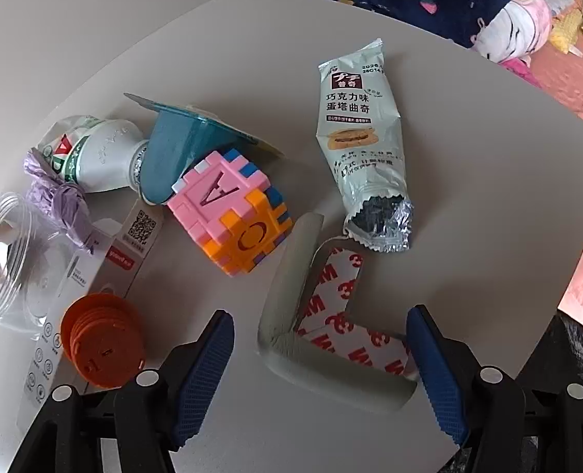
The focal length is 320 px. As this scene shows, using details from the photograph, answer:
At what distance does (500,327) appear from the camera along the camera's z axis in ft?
0.385

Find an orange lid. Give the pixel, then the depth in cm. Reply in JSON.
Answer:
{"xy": [105, 341], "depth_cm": 11.4}

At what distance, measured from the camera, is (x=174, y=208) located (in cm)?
13.2

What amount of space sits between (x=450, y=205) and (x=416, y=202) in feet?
0.061

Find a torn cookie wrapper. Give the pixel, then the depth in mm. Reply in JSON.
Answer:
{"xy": [362, 144], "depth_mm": 141}

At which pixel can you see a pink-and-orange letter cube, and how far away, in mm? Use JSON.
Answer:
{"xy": [231, 211], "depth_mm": 124}

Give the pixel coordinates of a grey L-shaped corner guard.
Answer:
[320, 341]

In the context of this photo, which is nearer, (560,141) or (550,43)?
(560,141)

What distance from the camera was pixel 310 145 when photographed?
181 millimetres

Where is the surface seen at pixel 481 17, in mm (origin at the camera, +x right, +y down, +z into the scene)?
(232, -279, 275)

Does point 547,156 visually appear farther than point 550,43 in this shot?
No

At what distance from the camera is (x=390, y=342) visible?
116 mm

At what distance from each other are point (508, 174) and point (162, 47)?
361mm

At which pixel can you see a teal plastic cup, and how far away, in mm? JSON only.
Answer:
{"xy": [180, 150], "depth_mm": 141}

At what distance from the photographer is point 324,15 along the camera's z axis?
0.258 m

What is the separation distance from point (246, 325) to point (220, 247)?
4.2cm

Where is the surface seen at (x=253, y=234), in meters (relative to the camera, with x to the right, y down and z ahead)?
(-0.016, -0.001, 0.135)

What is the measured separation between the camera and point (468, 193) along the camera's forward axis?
148 millimetres

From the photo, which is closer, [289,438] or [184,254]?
[289,438]

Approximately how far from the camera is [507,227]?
13.6cm

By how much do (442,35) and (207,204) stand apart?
368 millimetres

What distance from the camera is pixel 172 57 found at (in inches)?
10.91
